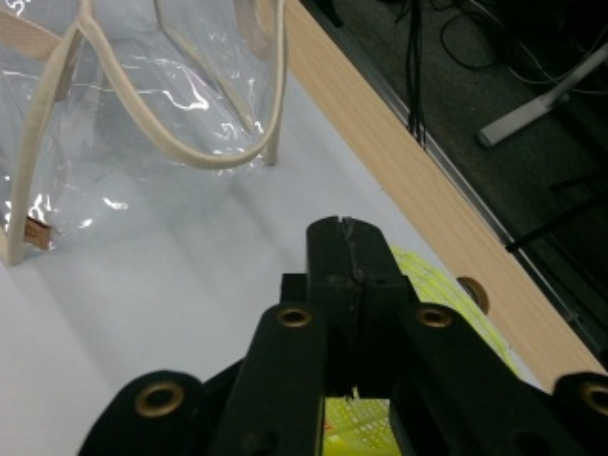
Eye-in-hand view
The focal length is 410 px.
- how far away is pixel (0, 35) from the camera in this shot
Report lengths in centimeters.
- The depth is 24.2 centimeters.
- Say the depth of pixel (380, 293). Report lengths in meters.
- Close to 0.081 meters.
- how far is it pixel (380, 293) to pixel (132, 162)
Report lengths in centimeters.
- They're about 35.2 centimeters apart.
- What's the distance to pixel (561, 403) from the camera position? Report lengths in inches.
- Approximately 2.3 inches.
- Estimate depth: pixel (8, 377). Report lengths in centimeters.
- About 29.5 centimeters.
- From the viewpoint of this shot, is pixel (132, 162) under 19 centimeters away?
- Nope
